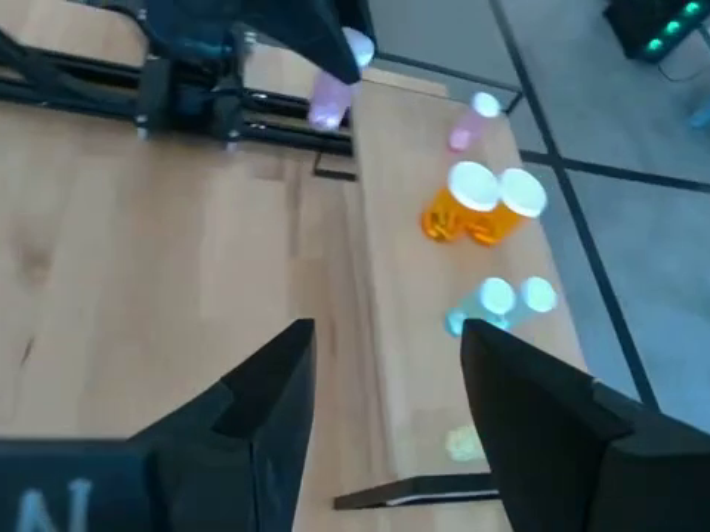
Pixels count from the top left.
Q1. Is the distance from the camera to the spot at pixel (524, 33) smaller than the distance from the camera to the spot at pixel (358, 504)?
(a) Yes (b) No
A1. b

Q2. how far away is the spot at pixel (225, 123) from the camera in this shot
(a) 0.30 meters (b) 0.58 meters
A2. b

Q3. Checking: how far is the spot at pixel (225, 123) from the spot at pixel (670, 361)?
(a) 3.27 meters (b) 1.97 meters
A3. b

